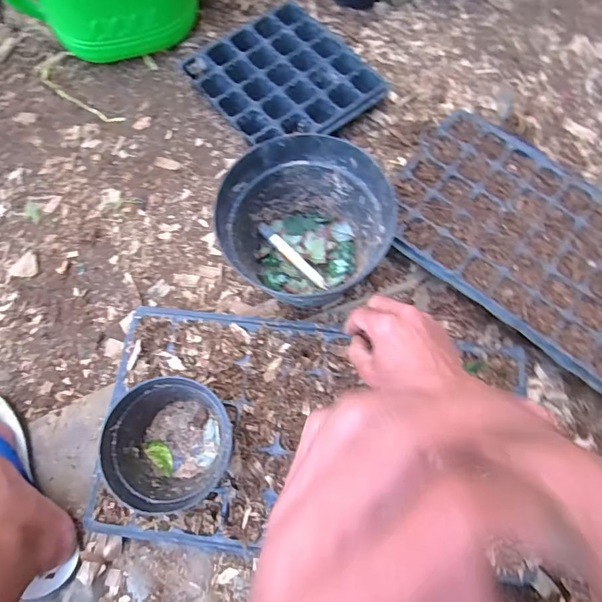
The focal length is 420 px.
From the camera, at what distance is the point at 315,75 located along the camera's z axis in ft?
2.400

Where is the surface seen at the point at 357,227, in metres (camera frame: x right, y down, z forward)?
(0.084, -0.109, 0.619)

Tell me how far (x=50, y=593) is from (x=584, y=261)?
0.830 m

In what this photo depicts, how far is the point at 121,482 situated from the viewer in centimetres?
42.4

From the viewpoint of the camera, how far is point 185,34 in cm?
79.1

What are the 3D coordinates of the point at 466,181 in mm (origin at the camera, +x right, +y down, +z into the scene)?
(262, -189, 663)

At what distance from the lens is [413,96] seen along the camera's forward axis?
76.9 centimetres

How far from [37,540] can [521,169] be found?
825mm

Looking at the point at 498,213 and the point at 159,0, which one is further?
the point at 159,0

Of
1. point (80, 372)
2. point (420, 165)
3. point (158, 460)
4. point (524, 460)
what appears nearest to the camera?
point (524, 460)

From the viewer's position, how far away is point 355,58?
29.34 inches

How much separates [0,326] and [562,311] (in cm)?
80.9

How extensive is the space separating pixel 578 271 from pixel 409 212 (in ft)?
0.853

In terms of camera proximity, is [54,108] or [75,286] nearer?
[75,286]

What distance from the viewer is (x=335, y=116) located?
0.700m

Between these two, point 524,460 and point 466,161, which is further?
point 466,161

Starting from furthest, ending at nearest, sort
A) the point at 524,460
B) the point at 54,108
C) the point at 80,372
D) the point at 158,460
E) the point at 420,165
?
1. the point at 54,108
2. the point at 420,165
3. the point at 80,372
4. the point at 158,460
5. the point at 524,460

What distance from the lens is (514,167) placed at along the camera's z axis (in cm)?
67.1

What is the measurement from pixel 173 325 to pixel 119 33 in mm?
536

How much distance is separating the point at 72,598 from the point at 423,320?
1.706 feet

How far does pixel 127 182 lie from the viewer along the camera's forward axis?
71.0cm

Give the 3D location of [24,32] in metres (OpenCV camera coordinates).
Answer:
(-0.511, -0.497, 0.773)

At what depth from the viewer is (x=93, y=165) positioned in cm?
71.7
